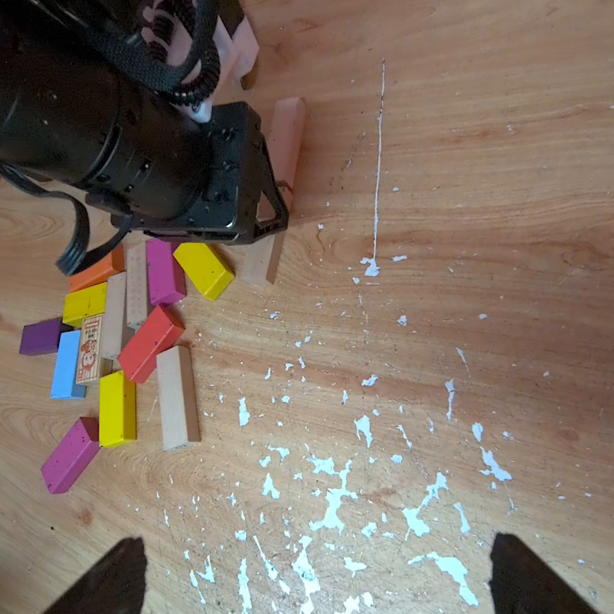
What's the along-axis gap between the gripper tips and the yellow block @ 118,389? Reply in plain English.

Along the tool axis, the yellow block @ 118,389 sits beyond the tool tip by 22.5 cm.

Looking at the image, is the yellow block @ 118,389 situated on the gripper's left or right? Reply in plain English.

The lateral correction needed for the yellow block @ 118,389 is to the left.

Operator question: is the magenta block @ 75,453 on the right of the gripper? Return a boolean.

false

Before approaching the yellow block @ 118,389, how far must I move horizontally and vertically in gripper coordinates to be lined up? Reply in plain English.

The sideways and vertical offset from the gripper's axis to the yellow block @ 118,389 is 17.9 cm to the left and 10.8 cm down.

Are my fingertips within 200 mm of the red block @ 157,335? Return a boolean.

false

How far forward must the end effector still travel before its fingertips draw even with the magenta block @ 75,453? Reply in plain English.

Moving straight along its axis, the tool tip reaches the level of the magenta block @ 75,453 after 20.2 cm.

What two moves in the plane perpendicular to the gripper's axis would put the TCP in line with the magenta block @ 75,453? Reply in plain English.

The alignment correction needed for the magenta block @ 75,453 in the end effector's frame is 21.7 cm to the left and 15.5 cm down.

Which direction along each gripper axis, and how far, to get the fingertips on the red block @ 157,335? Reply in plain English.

In the end effector's own frame, reaching the red block @ 157,335 takes a move of 14.3 cm to the left, 6.6 cm down and 24.1 cm forward.

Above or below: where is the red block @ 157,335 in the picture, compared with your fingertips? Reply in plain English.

The red block @ 157,335 appears above the fingertips in the picture.

